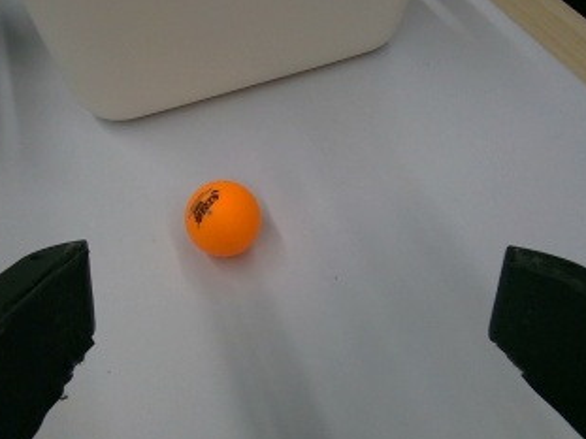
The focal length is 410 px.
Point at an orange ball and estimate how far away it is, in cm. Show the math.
Pixel: (225, 213)
Edge pixels: (185, 218), (260, 218)
Size in pixels = 260 - 185 = 75 px
Actual size: about 3.8 cm
Depth = focal length * actual size / size in pixels = 410 * 3.8 / 75 = 20.8 cm
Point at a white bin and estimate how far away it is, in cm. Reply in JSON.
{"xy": [151, 53], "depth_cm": 23.4}
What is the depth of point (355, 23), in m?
0.273
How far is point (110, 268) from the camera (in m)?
0.225
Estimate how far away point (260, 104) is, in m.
0.287
